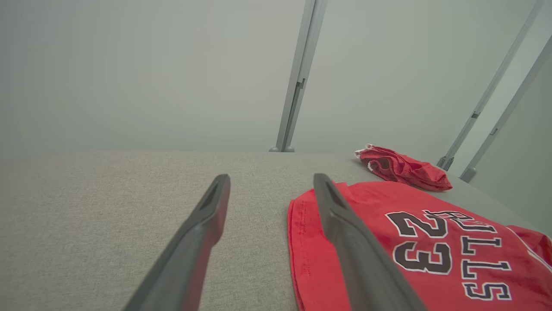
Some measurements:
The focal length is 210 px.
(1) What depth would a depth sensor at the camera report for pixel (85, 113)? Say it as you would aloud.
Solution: fifty-seven centimetres
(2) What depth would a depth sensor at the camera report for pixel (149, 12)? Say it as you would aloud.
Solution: fifty-one centimetres
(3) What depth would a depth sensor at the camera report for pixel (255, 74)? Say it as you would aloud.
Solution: sixty-seven centimetres
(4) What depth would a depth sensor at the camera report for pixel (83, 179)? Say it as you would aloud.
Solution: thirty-one centimetres
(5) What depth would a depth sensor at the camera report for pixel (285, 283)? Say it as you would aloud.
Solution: twenty-two centimetres
